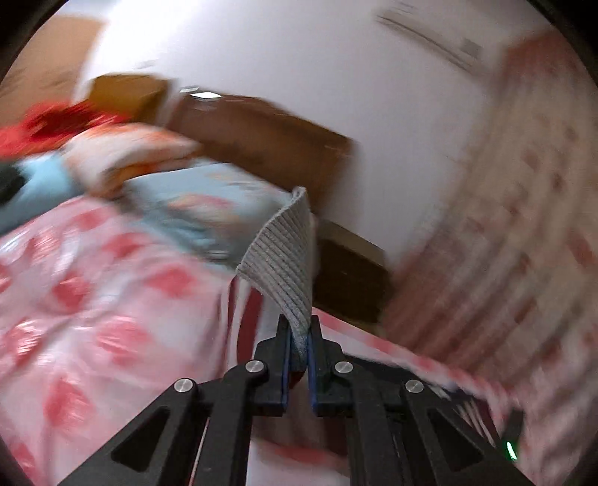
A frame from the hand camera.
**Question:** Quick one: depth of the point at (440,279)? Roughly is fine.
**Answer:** 104 cm.

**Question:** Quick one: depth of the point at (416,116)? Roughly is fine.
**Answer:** 126 cm.

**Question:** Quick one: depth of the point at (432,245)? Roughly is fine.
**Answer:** 123 cm.

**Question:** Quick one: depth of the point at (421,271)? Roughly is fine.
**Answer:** 125 cm.

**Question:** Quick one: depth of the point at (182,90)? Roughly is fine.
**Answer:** 141 cm.

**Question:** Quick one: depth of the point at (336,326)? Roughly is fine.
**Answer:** 41 cm.

